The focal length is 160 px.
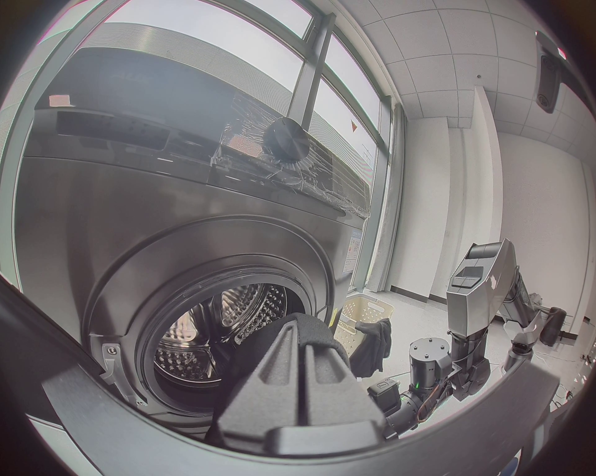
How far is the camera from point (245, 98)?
14.6 centimetres

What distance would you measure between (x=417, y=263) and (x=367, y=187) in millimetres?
2170

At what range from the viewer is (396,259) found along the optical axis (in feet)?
6.84

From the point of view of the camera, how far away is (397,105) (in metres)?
1.81

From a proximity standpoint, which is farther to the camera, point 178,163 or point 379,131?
point 379,131

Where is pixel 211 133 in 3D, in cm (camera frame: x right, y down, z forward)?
(-8.1, -9.8, 12.4)

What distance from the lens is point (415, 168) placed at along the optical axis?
1948mm

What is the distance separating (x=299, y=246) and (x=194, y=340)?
509 millimetres

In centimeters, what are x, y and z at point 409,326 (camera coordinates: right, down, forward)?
(104.9, 83.2, 121.5)

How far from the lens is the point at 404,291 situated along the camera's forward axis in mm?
2001

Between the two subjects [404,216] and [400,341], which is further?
[404,216]

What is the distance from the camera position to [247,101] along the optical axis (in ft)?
0.49

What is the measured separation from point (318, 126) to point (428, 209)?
1.89 m

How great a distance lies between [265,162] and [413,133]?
301.6 cm

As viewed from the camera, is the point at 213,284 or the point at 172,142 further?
the point at 213,284

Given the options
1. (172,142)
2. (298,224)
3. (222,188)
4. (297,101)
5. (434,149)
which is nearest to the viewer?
(172,142)

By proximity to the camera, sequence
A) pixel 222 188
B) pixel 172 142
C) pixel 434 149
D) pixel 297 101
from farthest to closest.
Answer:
1. pixel 434 149
2. pixel 297 101
3. pixel 222 188
4. pixel 172 142

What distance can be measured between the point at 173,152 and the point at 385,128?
102.97 inches

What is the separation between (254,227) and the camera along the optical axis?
19.4 cm

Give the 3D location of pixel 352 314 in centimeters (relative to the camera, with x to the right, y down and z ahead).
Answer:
(34.8, 48.9, 94.2)

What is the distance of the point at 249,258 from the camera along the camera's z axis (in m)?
0.20

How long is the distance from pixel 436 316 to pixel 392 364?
1.27m

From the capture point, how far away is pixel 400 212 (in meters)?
2.08
